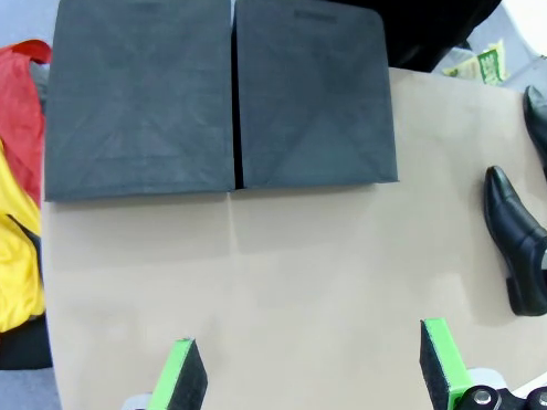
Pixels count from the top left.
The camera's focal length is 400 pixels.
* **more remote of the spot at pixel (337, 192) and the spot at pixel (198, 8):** the spot at pixel (337, 192)
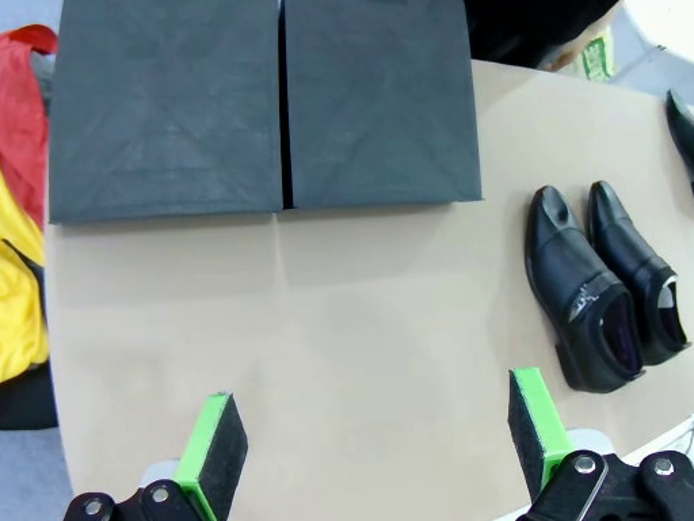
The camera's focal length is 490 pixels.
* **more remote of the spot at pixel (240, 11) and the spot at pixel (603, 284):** the spot at pixel (603, 284)
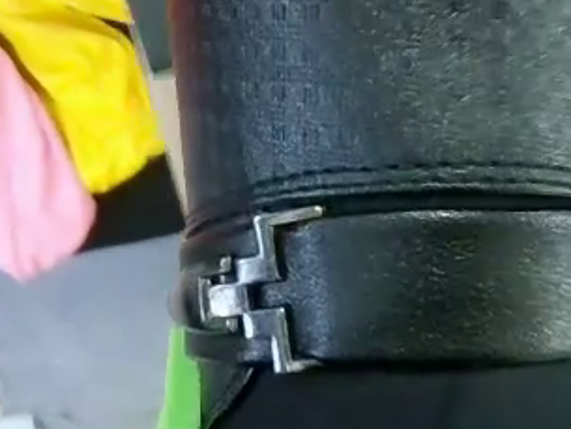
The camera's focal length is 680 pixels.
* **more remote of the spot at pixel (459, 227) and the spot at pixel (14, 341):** the spot at pixel (14, 341)
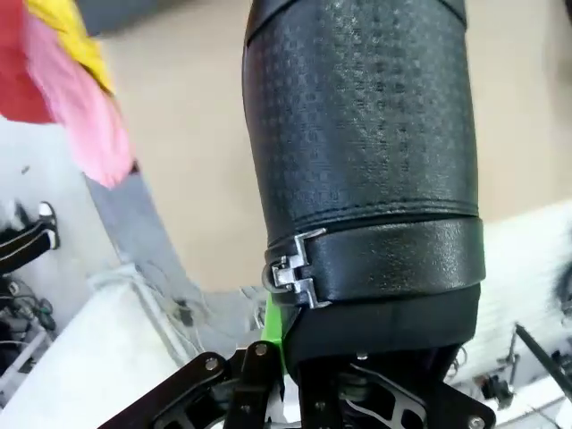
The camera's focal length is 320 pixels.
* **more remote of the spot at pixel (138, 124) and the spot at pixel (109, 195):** the spot at pixel (109, 195)
